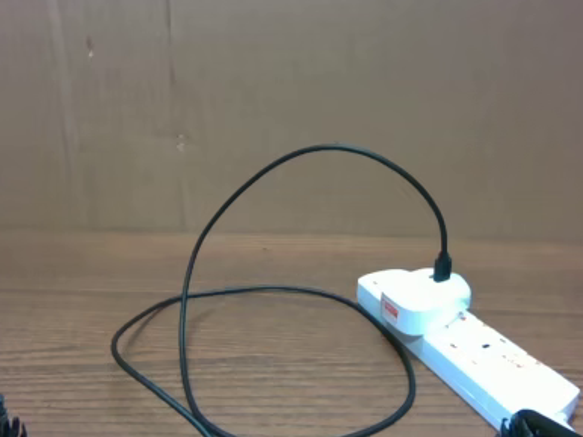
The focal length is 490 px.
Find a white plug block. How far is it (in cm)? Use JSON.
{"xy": [500, 378], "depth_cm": 33.8}
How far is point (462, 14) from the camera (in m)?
0.51
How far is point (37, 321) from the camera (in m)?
0.46
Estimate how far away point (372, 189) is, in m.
0.60
